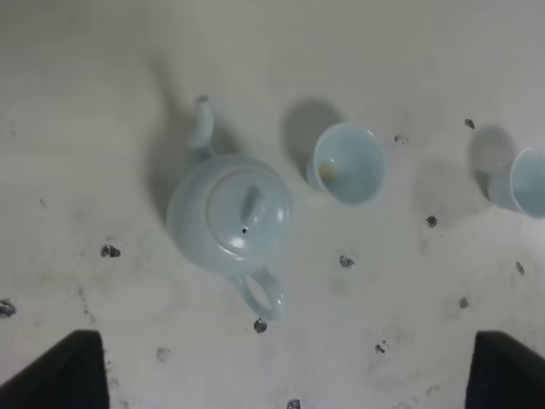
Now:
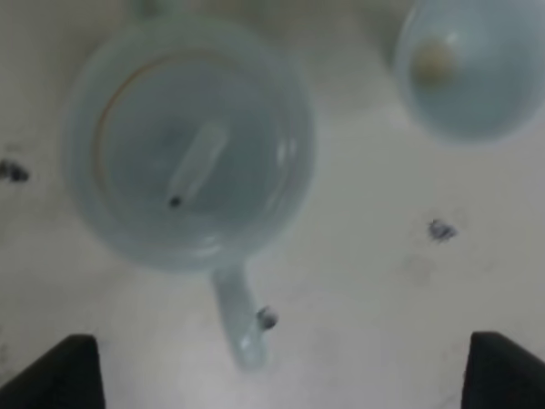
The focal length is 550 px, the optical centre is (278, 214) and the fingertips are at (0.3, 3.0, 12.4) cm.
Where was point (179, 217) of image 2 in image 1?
[247, 237]
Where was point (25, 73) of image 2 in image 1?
[115, 192]
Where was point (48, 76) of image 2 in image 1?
[129, 193]
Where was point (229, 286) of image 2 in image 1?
[263, 277]
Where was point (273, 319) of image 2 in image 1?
[264, 324]
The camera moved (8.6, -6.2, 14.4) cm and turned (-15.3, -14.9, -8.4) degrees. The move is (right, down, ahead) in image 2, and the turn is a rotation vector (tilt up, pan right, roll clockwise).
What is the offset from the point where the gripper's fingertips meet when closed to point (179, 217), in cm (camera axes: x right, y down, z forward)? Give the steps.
Match in image 1: (247, 237)
Lens distortion: small
Without the rotation = (247, 237) rotated by (15.3, 14.9, 8.4) degrees = (401, 93)
Disparity in x = 401 - 179 = 222 px
Pixels from centre = 401 - 278 = 123 px
Depth = (focal length · move right - pixels from centre · move ahead) / disparity = (550 · 8.6 - 123 · 14.4) / 222 = (4730 - 1771.2) / 222 = 2958.8 / 222 = 13.3 cm
Right of the camera = (x - centre x) · depth / focal length = (179 - 278) · 13.3 / 550 = -2.4 cm
Down from the camera = (y - centre y) · depth / focal length = (217 - 214) · 13.3 / 550 = 0.1 cm
Offset = (right, down, depth) - fingertips = (-2.4, 0.1, 13.3) - (0.3, 3.0, 12.4) = (-2.7, -2.9, 0.9) cm
Between the fingers? no
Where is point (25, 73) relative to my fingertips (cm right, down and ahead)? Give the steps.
Match in image 1: (115, 192)
Lens distortion: small
Without the rotation = (115, 192) rotated by (15.3, 14.9, 8.4) degrees = (274, 30)
Disparity in x = 274 - 25 = 249 px
Pixels from centre = 274 - 278 = -4 px
Depth = (focal length · move right - pixels from centre · move ahead) / disparity = (550 · 8.6 - (-4) · 14.4) / 249 = (4730 - (-57.6)) / 249 = 4787.6 / 249 = 19.2 cm
Right of the camera = (x - centre x) · depth / focal length = (25 - 278) · 19.2 / 550 = -8.8 cm
Down from the camera = (y - centre y) · depth / focal length = (73 - 214) · 19.2 / 550 = -4.9 cm
Offset = (right, down, depth) - fingertips = (-8.8, -4.9, 19.2) - (0.3, 3.0, 12.4) = (-9.1, -7.9, 6.8) cm
Between the fingers? no
